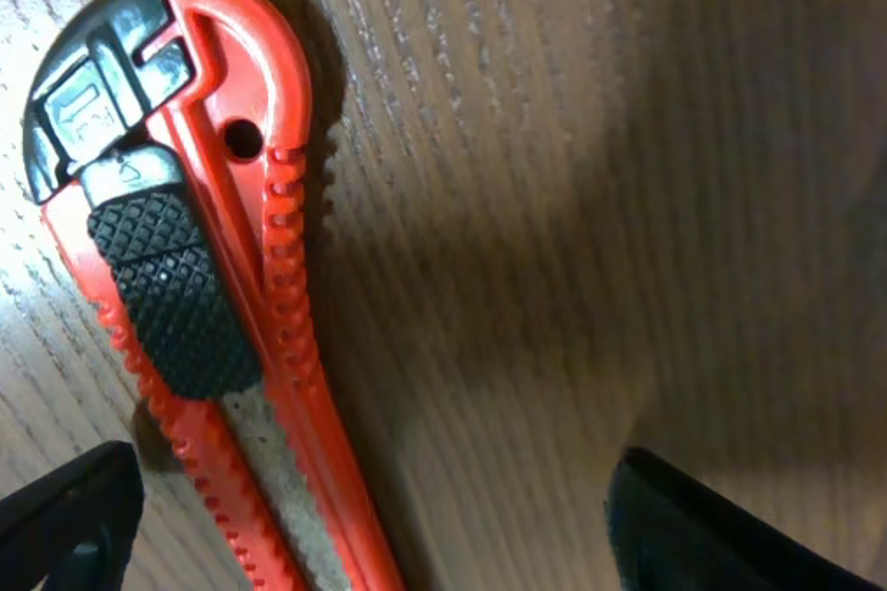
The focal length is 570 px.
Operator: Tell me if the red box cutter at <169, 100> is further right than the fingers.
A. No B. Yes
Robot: A
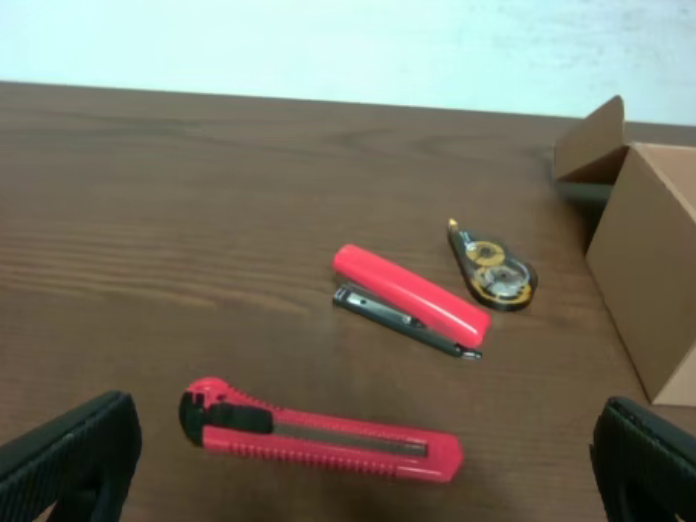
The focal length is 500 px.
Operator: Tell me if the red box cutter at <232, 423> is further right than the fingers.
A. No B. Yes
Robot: A
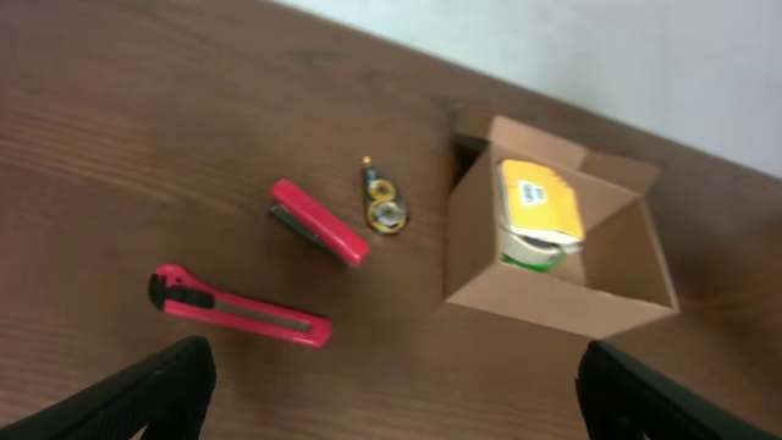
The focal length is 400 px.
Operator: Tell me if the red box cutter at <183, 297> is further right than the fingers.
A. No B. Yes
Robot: A
